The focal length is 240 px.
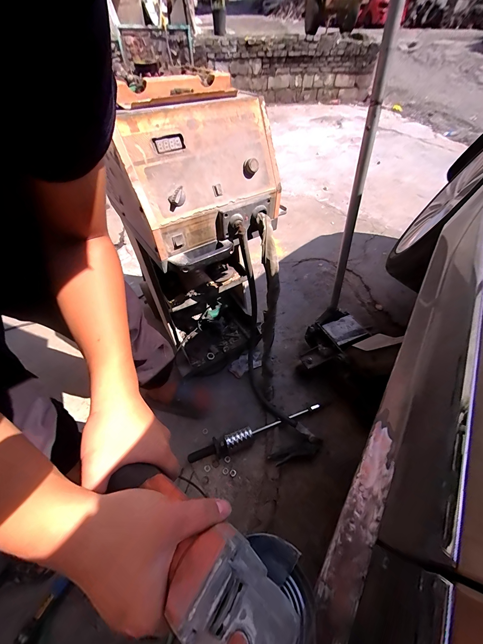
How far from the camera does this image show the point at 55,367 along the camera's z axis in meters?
1.081

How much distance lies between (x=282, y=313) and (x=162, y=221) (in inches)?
34.90

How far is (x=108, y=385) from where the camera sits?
27.4 cm

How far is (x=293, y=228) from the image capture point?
1859 mm

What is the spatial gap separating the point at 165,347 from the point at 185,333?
0.294 metres

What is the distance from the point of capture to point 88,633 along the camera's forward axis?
586 millimetres

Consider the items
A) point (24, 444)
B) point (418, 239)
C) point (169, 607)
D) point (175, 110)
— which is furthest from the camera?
point (418, 239)

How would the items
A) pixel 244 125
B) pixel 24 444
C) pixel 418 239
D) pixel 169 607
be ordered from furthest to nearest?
pixel 418 239, pixel 244 125, pixel 24 444, pixel 169 607

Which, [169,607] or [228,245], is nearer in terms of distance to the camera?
[169,607]

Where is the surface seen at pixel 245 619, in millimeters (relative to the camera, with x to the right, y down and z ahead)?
(3, 219, 176)

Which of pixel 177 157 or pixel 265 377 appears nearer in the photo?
pixel 177 157

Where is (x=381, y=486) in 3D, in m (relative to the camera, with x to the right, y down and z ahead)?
(0.157, 0.184, 0.268)

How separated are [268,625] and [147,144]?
2.276ft

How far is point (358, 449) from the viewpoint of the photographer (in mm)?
828

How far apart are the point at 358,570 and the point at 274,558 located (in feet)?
0.261

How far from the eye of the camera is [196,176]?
1.778 feet

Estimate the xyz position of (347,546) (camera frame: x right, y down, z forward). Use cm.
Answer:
(10.9, 23.0, 24.5)

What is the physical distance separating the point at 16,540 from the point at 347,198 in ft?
8.066

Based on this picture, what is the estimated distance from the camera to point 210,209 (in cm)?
57.5

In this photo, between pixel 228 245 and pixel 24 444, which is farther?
pixel 228 245

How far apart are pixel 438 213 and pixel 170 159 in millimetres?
959

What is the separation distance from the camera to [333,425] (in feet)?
2.959

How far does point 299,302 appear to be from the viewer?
52.62 inches
